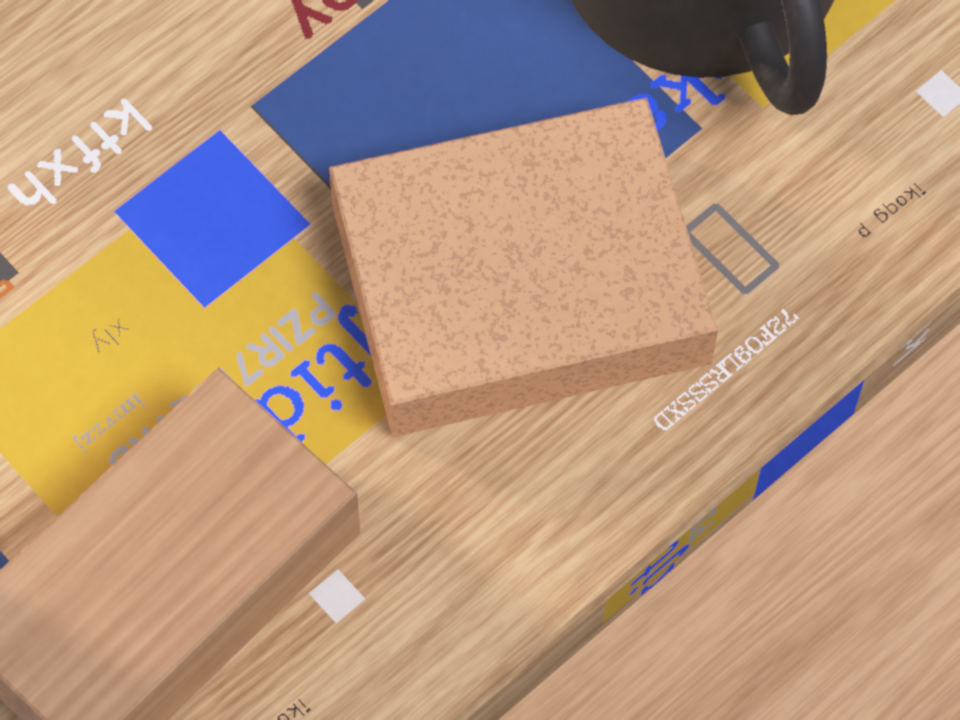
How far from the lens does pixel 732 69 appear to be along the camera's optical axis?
2.976 ft

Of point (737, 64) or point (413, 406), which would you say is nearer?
point (413, 406)

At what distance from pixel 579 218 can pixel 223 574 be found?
0.140 m

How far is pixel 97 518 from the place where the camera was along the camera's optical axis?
2.696ft

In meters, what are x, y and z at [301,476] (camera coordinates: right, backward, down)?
(-0.046, -0.827, 0.030)

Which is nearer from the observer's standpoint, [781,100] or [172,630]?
[172,630]

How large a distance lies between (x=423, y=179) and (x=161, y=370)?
3.49 inches

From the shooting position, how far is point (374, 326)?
85.2 cm

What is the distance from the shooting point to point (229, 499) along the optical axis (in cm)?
82.4

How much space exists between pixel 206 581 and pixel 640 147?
0.172 metres

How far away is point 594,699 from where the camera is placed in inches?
69.35

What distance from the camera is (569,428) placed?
867 mm

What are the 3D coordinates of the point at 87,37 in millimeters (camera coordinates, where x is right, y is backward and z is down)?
(-112, -913, -92)

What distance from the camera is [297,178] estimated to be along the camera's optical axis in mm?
896

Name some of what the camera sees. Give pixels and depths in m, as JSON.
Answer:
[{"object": "box", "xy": [521, 266], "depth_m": 0.859}]

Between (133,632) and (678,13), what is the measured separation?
0.749 ft

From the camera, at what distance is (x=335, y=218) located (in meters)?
0.892

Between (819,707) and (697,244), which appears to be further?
(819,707)
